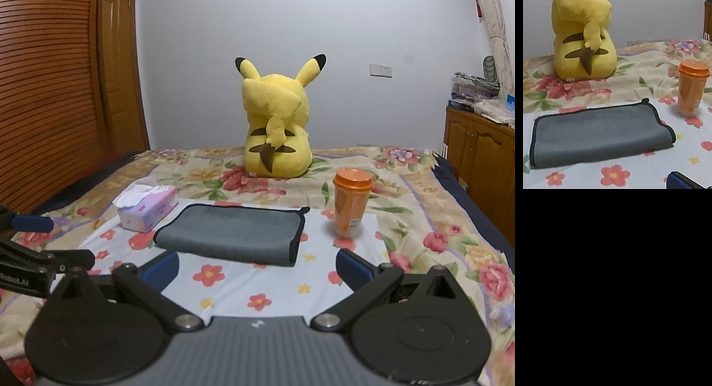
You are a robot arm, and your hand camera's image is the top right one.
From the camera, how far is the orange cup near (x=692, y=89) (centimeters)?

approximately 53.8 centimeters

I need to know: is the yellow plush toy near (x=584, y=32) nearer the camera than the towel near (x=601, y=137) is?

no

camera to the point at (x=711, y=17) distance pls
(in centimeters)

approximately 184.8 centimeters

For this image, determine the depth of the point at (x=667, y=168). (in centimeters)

approximately 41.0 centimeters

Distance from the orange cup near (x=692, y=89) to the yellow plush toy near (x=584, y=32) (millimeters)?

approximately 398 millimeters

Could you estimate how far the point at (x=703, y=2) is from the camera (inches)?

approximately 74.0 inches

